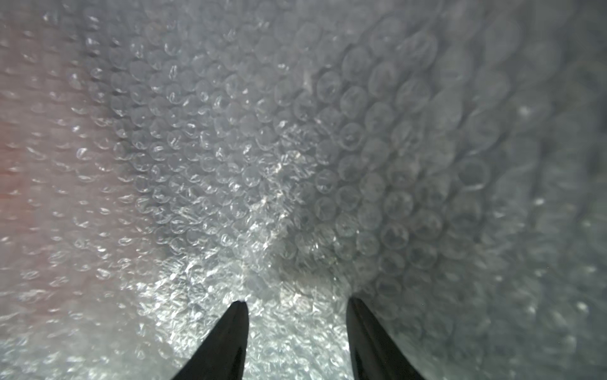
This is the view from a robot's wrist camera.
> where's the bubble wrap tube at (285, 155) from the tool tip, lateral vertical and depth
Answer in inches. Number only. Use signs: + is right and down and forward.
[-0.2, -2.4, +0.8]
